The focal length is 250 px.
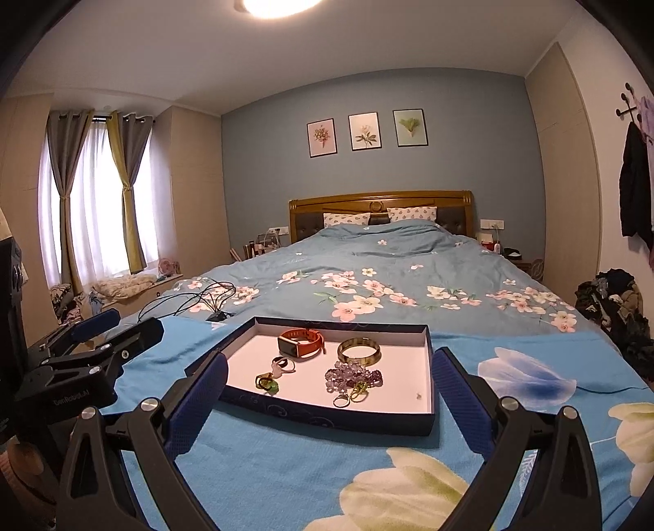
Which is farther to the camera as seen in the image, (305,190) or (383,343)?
(305,190)

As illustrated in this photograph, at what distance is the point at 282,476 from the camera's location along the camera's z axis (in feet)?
0.54

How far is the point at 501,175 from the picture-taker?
1795mm

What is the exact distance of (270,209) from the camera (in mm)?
2688

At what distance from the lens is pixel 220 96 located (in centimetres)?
203.9

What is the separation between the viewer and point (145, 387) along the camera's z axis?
0.887ft

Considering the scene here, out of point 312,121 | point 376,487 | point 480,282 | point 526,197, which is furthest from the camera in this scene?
point 312,121

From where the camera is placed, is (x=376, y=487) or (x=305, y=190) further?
(x=305, y=190)

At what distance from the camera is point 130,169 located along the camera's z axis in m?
1.78

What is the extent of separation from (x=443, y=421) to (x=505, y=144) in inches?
102.60

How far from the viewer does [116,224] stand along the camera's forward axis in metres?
1.80

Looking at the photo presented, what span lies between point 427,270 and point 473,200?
143.1cm

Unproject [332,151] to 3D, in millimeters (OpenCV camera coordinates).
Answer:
(37, -1322, 2285)

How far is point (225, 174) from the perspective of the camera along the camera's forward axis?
2.75m

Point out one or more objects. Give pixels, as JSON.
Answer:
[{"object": "orange-strapped watch", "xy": [300, 342]}, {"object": "dark blue tray", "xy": [429, 367]}, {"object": "yellow-green bangle", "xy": [359, 351]}, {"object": "purple bead bracelet", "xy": [353, 377]}]

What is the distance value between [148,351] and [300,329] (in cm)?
29.6

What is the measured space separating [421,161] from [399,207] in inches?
20.55

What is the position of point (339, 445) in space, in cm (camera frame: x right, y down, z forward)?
(1.0, 15.2, 19.9)
